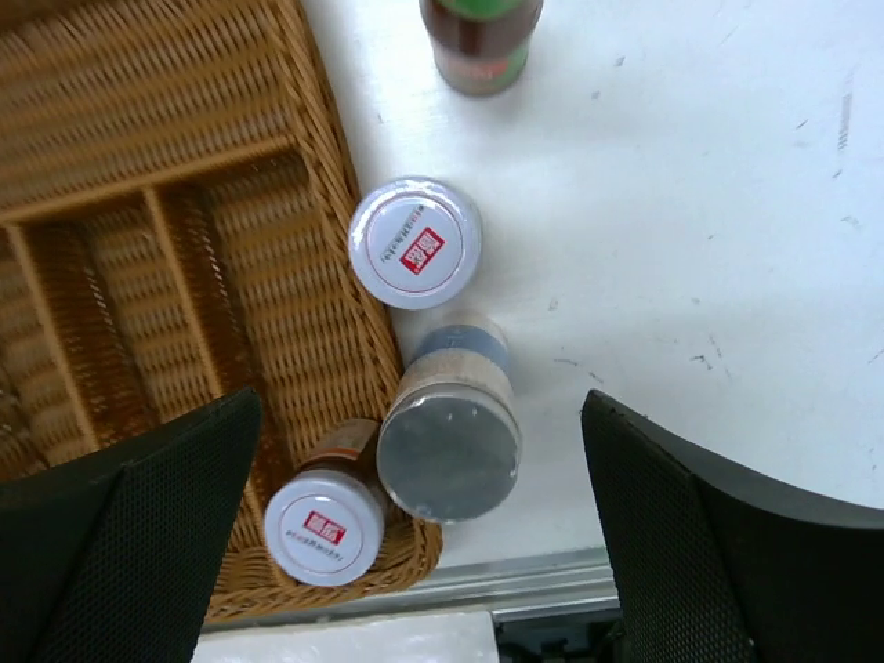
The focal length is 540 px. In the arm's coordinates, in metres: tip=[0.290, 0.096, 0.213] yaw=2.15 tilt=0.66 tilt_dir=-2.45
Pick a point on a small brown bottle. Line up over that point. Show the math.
Small brown bottle: pixel (479, 37)
Spot straight below the gripper: (460, 292)
Gap right in the picture ~ 0.012 m
Gap up in the picture ~ 0.119 m
Picture right, in the arm's axes = (cos(yaw), sin(yaw)) = (cos(2.15), sin(2.15)) = (-0.547, 0.837)
Picture up, in the arm's axes = (-sin(yaw), cos(yaw)) = (-0.837, -0.547)
Move = gap right * picture right + gap up * picture up = 0.012 * (-0.547, 0.837) + 0.119 * (-0.837, -0.547) = (-0.106, -0.055) m
New position = tip + move = (0.290, 0.096) + (-0.106, -0.055) = (0.184, 0.041) m
Length of the move = sqrt((-0.106)**2 + (-0.055)**2) = 0.119 m
Already lined up (within 0.02 m)? 0.119 >= 0.02, so no
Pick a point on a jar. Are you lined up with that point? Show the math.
Jar: pixel (449, 445)
Spot straight below the gripper: (460, 292)
Gap right in the picture ~ 0.005 m (measured parallel to the ground, though from here the point appears left of the landing spot)
Gap up in the picture ~ -0.039 m
Picture right, in the arm's axes = (cos(yaw), sin(yaw)) = (cos(2.15), sin(2.15)) = (-0.547, 0.837)
Picture up, in the arm's axes = (-sin(yaw), cos(yaw)) = (-0.837, -0.547)
Move = gap right * picture right + gap up * picture up = 0.005 * (-0.547, 0.837) + (-0.039) * (-0.837, -0.547) = (0.030, 0.026) m
New position = tip + move = (0.290, 0.096) + (0.030, 0.026) = (0.320, 0.122) m
Length of the move = sqrt(0.030**2 + 0.026**2) = 0.040 m
Lined up (within 0.02 m)? 0.040 >= 0.02, so no
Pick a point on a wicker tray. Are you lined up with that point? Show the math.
Wicker tray: pixel (180, 187)
Spot straight below the gripper: (460, 292)
Gap right in the picture ~ -0.154 m
Gap up in the picture ~ 0.064 m
Picture right, in the arm's axes = (cos(yaw), sin(yaw)) = (cos(2.15), sin(2.15)) = (-0.547, 0.837)
Picture up, in the arm's axes = (-sin(yaw), cos(yaw)) = (-0.837, -0.547)
Move = gap right * picture right + gap up * picture up = -0.154 * (-0.547, 0.837) + 0.064 * (-0.837, -0.547) = (0.031, -0.164) m
New position = tip + move = (0.290, 0.096) + (0.031, -0.164) = (0.321, -0.068) m
Length of the move = sqrt(0.031**2 + (-0.164)**2) = 0.167 m
Lined up (within 0.02 m)? 0.167 >= 0.02, so no
